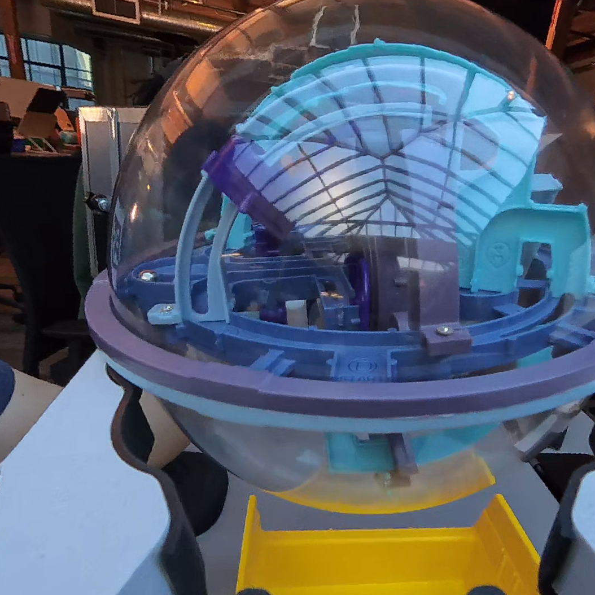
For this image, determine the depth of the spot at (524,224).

approximately 0.093 m

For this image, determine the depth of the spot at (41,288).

approximately 1.370 m

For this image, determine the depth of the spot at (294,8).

approximately 0.118 m

